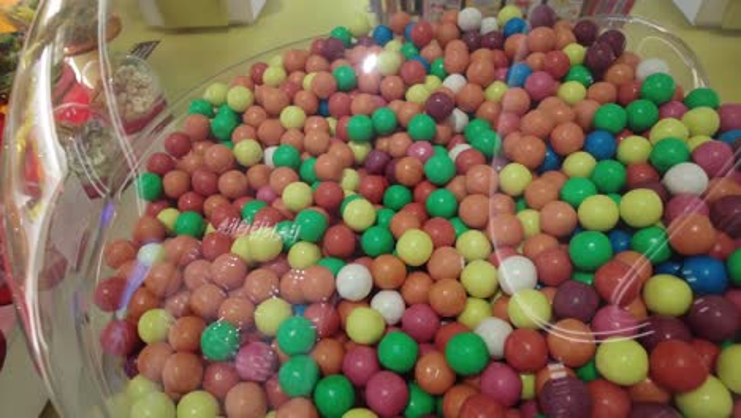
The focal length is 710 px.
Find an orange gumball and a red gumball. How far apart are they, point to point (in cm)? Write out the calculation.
Orange gumball: pixel (692, 235), depth ≈ 31.0 cm
Red gumball: pixel (678, 366), depth ≈ 27.8 cm
Gap across the image ≈ 5.4 cm
Depth gap = 31.0 - 27.8 = 3.2 cm
Distance = sqrt(gap across the image^2 + depth gap^2) = sqrt(5.4^2 + 3.2^2) = 6.3 cm
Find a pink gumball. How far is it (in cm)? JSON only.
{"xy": [613, 323], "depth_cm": 29.8}
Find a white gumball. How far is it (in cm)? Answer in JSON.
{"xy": [686, 179], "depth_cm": 33.5}
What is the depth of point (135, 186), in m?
0.41
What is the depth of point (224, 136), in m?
0.44
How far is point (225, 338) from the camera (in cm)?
31.9
